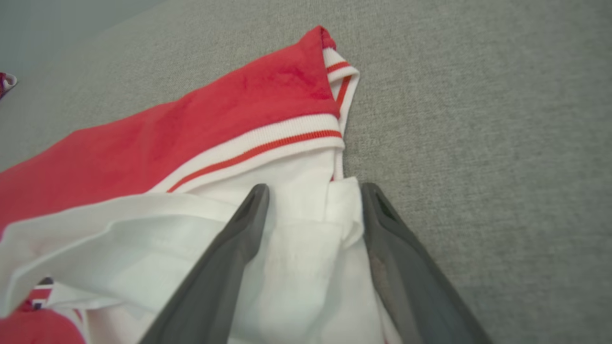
is the surface at 69,93 nearer to camera compared to the surface at 565,59 -> No
Work out how far the surface at 542,84 is from the camera's viewpoint. -> Approx. 3.7 inches
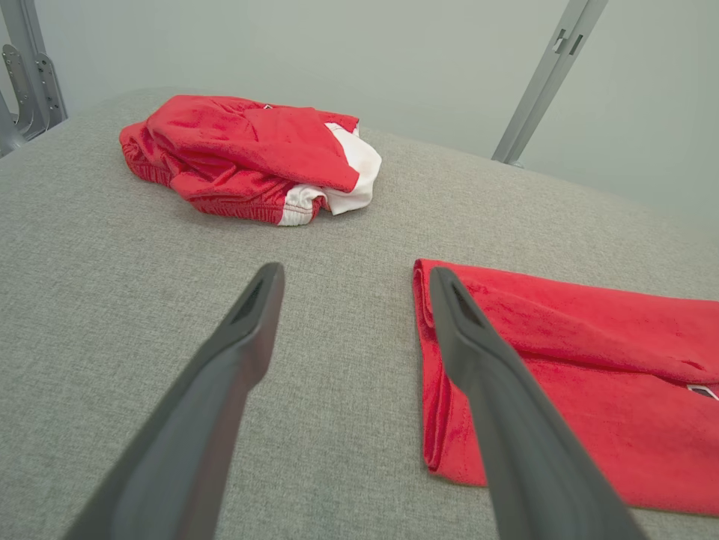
is the surface at 444,427 nearer to camera compared to the surface at 226,169 -> Yes
Work out how far the surface at 456,331 is from the camera's viewpoint. -> Approx. 3.2 inches
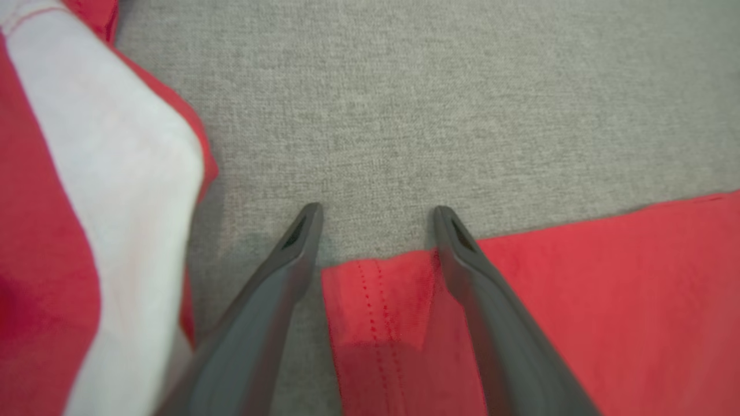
is the surface at 501,263 nearer to camera compared to the surface at 126,84 -> No
Work out how far the surface at 577,76 is from the camera's viewpoint. -> Approx. 4.9 inches
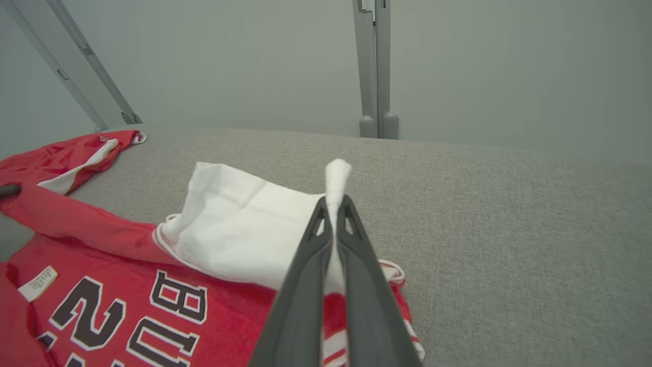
is the surface at 418,55 nearer to camera compared to the surface at 56,55 -> Yes
Work out how far the surface at 507,217 is from the camera's viewpoint. -> Approx. 8.2 inches
